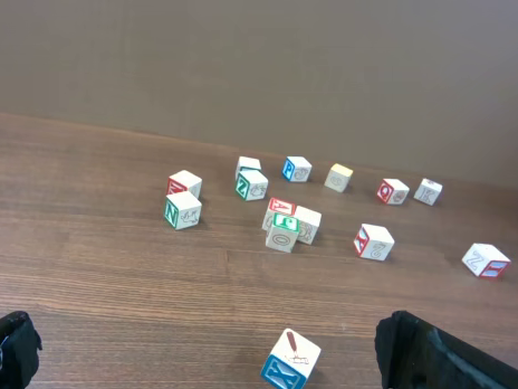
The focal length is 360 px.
Input: From the camera's viewpoint, should the sketch cube located at (183, 206) be moved left or right to close the sideways gap to the whitish block located at (486, 261)?
Output: right
Input: If the photo is rotated 180 degrees, on which side of the whitish block located at (486, 261) does the sketch cube located at (183, 206) appear, left or right?
Output: right
